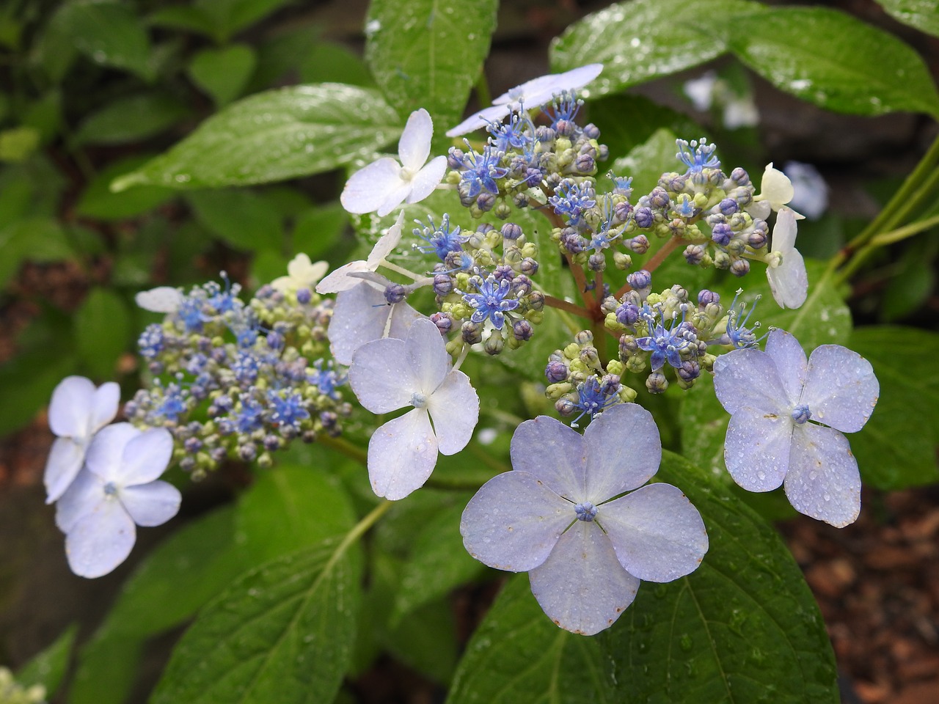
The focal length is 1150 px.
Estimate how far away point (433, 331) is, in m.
0.165
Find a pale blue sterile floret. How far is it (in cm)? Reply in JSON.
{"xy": [586, 516], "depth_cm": 15.8}
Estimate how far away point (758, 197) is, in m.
0.179
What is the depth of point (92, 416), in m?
0.208
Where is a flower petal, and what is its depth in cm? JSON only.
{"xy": [583, 581], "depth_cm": 16.0}
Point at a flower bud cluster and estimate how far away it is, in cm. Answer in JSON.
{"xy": [240, 375], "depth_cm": 19.8}
